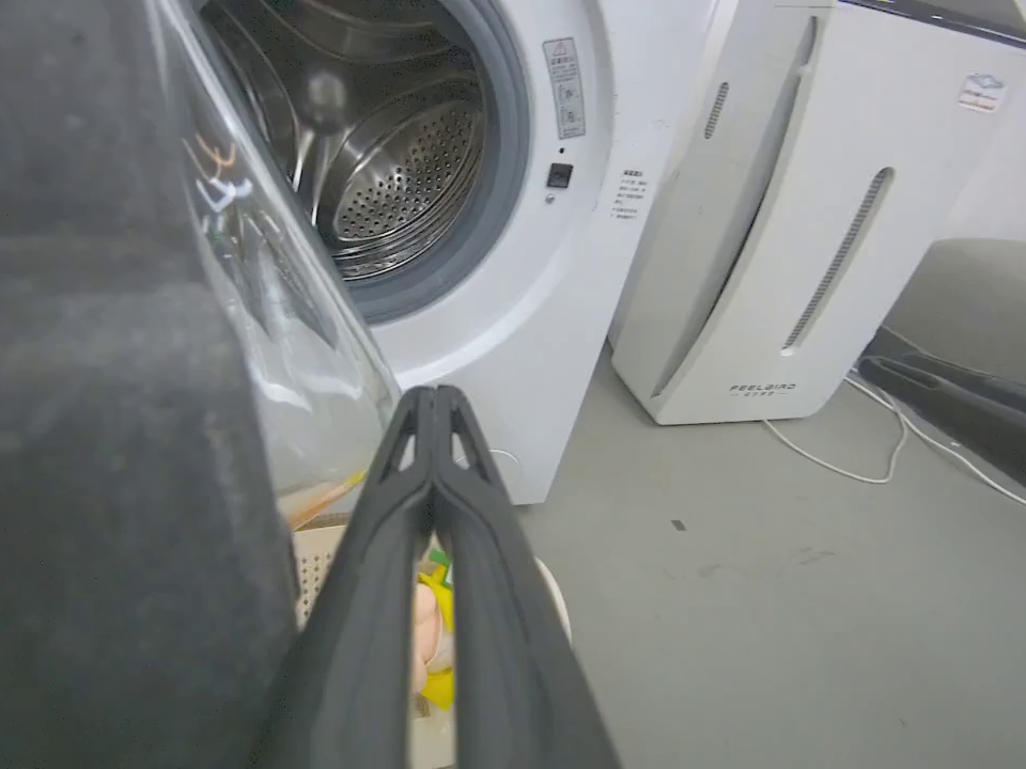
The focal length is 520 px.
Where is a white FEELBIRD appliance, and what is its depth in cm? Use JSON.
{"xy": [791, 213], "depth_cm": 72.5}
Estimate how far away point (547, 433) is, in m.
0.669
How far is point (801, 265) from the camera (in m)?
0.782
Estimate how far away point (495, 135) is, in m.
0.467
